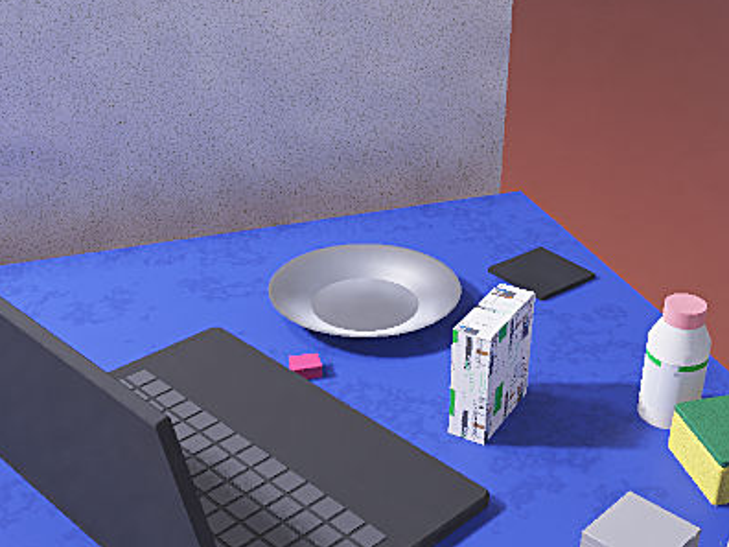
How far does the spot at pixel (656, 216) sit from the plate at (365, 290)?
176.5 cm
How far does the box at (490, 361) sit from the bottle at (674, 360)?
13.7 cm
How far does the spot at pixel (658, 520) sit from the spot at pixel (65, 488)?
35.6 cm
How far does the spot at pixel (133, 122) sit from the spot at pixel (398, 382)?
40.7 cm
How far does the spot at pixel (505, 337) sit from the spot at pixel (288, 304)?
23.5 cm
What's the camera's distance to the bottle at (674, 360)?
75.1 cm
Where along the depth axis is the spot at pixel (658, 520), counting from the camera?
61.7 cm
